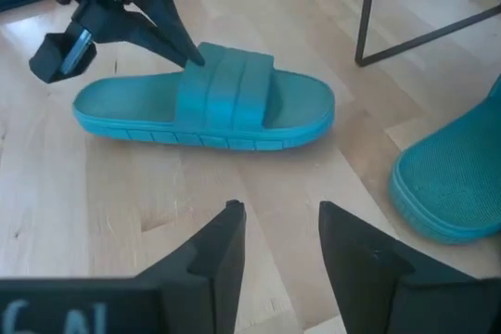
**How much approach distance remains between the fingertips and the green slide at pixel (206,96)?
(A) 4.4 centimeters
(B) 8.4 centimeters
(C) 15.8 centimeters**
(C)

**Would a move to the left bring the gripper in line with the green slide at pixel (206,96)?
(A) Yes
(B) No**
(A)

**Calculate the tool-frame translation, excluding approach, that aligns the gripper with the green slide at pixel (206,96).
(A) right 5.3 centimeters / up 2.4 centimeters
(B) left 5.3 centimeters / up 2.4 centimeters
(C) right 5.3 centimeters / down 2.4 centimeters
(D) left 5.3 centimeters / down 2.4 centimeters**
(B)

